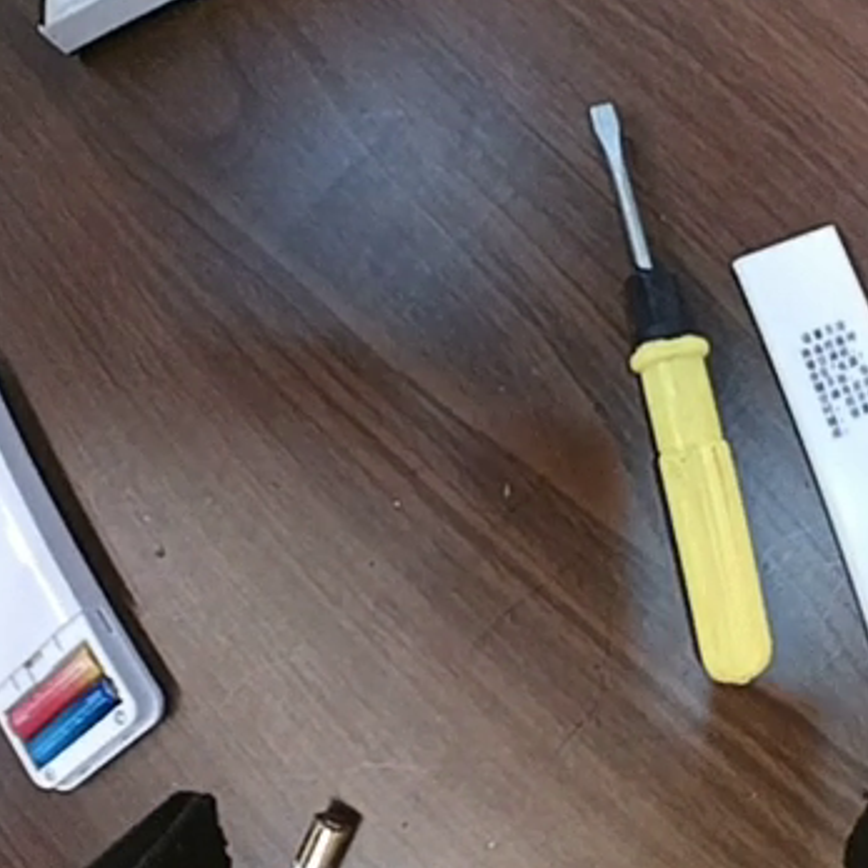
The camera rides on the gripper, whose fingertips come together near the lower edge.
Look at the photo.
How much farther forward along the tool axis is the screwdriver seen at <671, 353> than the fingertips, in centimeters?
11.9 cm.
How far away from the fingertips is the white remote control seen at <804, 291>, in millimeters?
154 mm.
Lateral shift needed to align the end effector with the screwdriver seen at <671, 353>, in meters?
0.032 m right.
